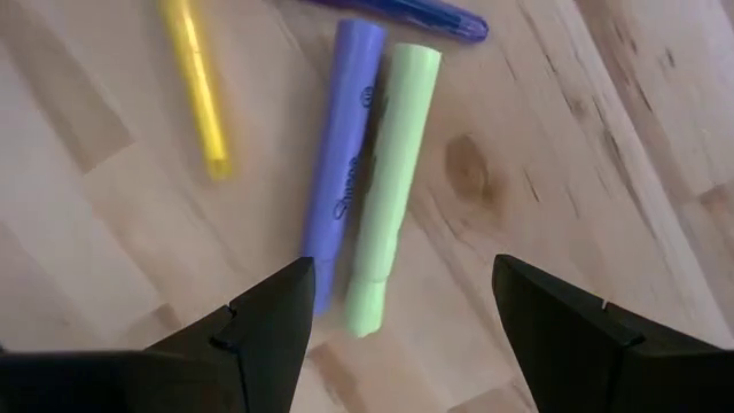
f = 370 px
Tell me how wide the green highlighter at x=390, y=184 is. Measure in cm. 1.6 cm.
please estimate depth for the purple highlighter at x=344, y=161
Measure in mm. 144 mm.
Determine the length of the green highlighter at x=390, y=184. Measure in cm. 12.3 cm.
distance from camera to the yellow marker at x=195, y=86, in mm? 147 mm.
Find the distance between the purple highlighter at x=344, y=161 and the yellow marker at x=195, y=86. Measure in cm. 6.7 cm.
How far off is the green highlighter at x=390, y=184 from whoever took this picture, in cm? 14.5 cm.
